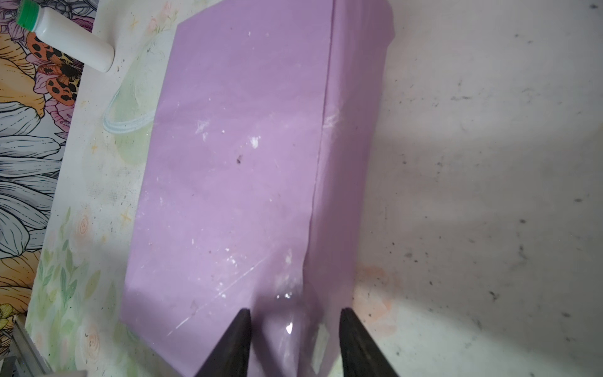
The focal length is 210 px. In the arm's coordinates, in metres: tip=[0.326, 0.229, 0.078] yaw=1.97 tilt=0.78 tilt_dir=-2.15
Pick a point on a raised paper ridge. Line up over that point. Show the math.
Raised paper ridge: at (290, 326)
Going straight down, the gripper lands at: (293, 320)
Offset right in the picture ≈ 0.004 m
Offset up in the picture ≈ 0.003 m
Picture right, in the arm's axes = (cos(yaw), sin(yaw)) = (cos(1.97), sin(1.97)) = (-0.389, 0.921)
Picture up, in the arm's axes = (-sin(yaw), cos(yaw)) = (-0.921, -0.389)
Move = offset right × picture right + offset up × picture up = 0.004 × (-0.389, 0.921) + 0.003 × (-0.921, -0.389) = (-0.004, 0.003) m
New position = tip + move = (0.326, 0.229) + (-0.004, 0.003) = (0.322, 0.232) m
Distance to move = √((-0.004)² + 0.003²) = 0.005 m
Already lined up (within 0.02 m)? 0.005 < 0.02, so yes
